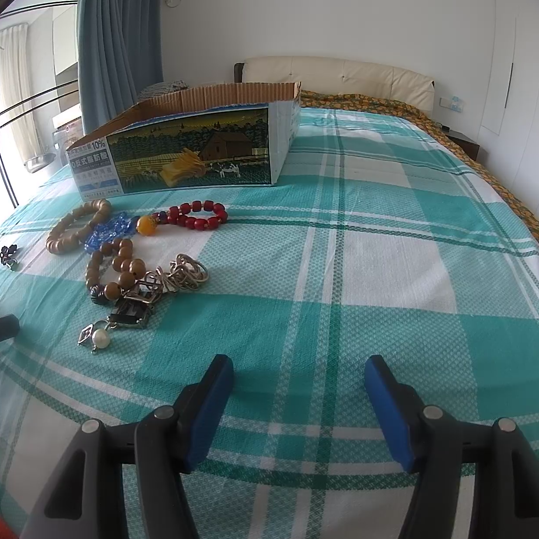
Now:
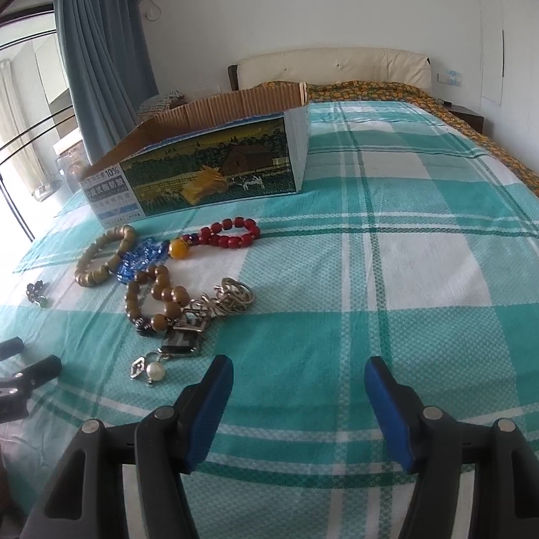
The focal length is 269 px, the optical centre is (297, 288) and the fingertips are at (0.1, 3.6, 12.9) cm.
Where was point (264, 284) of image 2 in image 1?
[221, 266]
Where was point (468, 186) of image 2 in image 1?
[449, 199]
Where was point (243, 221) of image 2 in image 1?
[212, 205]
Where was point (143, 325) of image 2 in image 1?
[98, 292]
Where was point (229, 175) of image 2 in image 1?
[208, 160]
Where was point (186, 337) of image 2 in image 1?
[135, 308]
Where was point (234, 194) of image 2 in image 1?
[210, 180]
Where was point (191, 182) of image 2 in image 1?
[170, 163]
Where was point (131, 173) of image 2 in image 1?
[115, 148]
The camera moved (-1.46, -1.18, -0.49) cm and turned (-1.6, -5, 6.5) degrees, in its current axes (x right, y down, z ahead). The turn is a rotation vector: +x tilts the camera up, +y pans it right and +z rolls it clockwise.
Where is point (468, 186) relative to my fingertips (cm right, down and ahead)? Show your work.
Match in image 1: (449, 199)
Lens distortion: too large to triangulate
Depth by eye ≈ 23.5 cm
Right of the camera ≈ 18.8 cm
Down from the camera ≈ -11.1 cm
From the fingertips = (right, down, depth) - fingertips = (18.8, -11.1, 23.5) - (0.1, 3.6, 12.9) = (18.7, -14.7, 10.6) cm
Would closing now pinch that exact spot? no
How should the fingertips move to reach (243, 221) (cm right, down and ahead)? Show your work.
Match in image 1: (212, 205)
Lens distortion: too large to triangulate
Depth by eye ≈ 21.8 cm
Right of the camera ≈ -4.5 cm
Down from the camera ≈ -5.6 cm
From the fingertips = (right, down, depth) - fingertips = (-4.5, -5.6, 21.8) - (0.1, 3.6, 12.9) = (-4.6, -9.2, 8.9) cm
Would closing now pinch that exact spot? no
